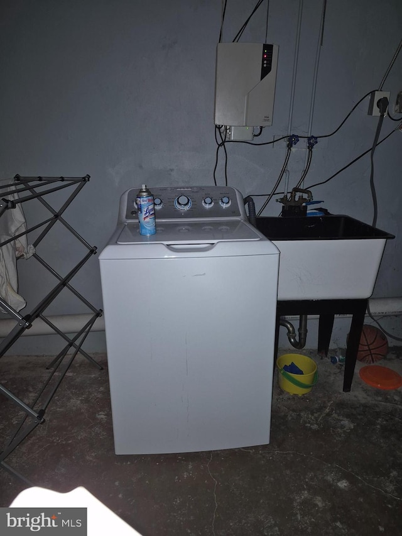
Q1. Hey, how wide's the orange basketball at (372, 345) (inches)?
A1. Approximately 9.0 in

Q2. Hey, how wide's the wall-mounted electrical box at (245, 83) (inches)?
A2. Approximately 12.1 in

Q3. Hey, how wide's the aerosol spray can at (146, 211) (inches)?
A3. Approximately 2.7 in

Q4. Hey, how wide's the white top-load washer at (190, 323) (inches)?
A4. Approximately 27.8 in

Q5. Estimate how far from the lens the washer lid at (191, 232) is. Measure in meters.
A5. Approximately 1.833 m

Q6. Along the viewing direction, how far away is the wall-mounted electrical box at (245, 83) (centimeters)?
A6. Approximately 216.6 cm

